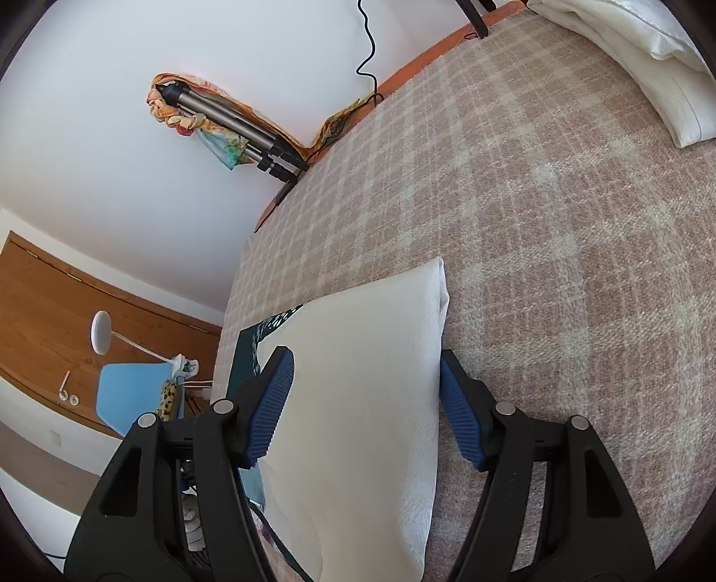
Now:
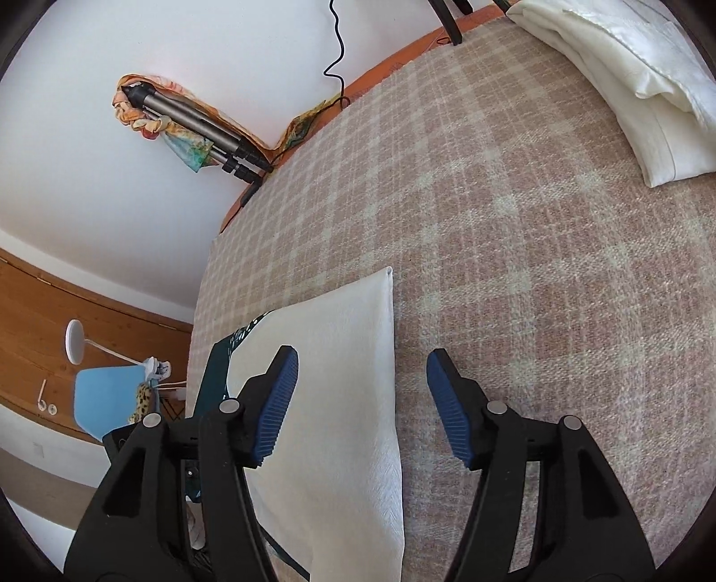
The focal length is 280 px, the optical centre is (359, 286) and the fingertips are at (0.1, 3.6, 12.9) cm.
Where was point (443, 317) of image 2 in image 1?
[486, 288]
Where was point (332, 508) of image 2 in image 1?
[349, 513]
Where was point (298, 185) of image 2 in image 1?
[333, 178]
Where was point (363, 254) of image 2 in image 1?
[400, 234]
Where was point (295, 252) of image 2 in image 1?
[330, 240]
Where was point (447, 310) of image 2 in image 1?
[490, 281]
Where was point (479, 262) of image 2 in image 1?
[520, 230]
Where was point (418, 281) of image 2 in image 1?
[458, 254]
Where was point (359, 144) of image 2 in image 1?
[394, 134]
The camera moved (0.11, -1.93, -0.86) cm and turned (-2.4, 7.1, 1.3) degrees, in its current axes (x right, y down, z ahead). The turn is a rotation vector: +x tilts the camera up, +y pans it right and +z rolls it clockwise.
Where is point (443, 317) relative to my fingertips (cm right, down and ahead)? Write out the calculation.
Same point in image 1: (486, 288)
Lens distortion: small
With the camera's turn undone = (486, 288) rotated by (2.4, -7.1, -1.3) degrees = (446, 274)
Disparity in y = 274 - 317 = -43 px
Pixels from centre = 274 - 286 = -12 px
Depth = (focal length × move down - pixels from centre × move ahead) / disparity = (280 × (-1.93) - (-12) × (-0.86)) / (-43) = (-540.4 - 10.32) / (-43) = -550.72 / (-43) = 12.8 cm
Right of the camera ≈ 4.0 cm
Down from the camera ≈ 1.4 cm
Offset = (right, down, depth) - fingertips = (4.0, 1.4, 12.8) - (0.1, 3.6, 12.9) = (3.9, -2.2, -0.1) cm
If I closed now, would that point be between the fingertips? no
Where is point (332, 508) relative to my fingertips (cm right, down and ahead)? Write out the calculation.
Same point in image 1: (349, 513)
Lens distortion: too large to triangulate
Estimated depth ≈ 12.8 cm
Right of the camera ≈ -1.6 cm
Down from the camera ≈ 13.4 cm
Offset = (right, down, depth) - fingertips = (-1.6, 13.4, 12.8) - (0.1, 3.6, 12.9) = (-1.7, 9.8, -0.1) cm
If I closed now, would that point be between the fingertips? no
